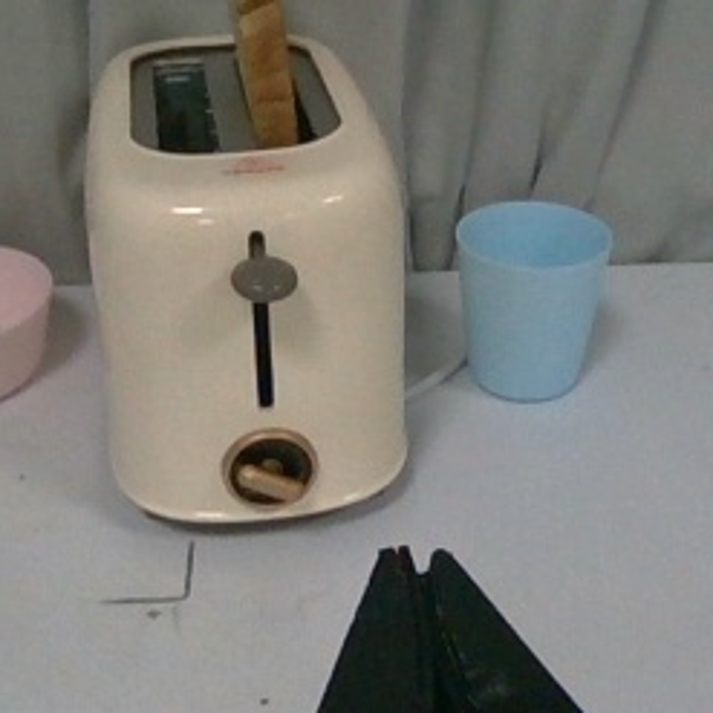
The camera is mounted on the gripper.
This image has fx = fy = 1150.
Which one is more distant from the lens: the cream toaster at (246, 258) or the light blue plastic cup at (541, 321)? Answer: light blue plastic cup
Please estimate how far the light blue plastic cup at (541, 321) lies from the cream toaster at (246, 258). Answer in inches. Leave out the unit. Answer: 7.5
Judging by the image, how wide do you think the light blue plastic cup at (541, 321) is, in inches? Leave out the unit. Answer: 2.6
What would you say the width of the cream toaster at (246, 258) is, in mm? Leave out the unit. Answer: 124
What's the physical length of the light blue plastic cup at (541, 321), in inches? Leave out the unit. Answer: 4.1
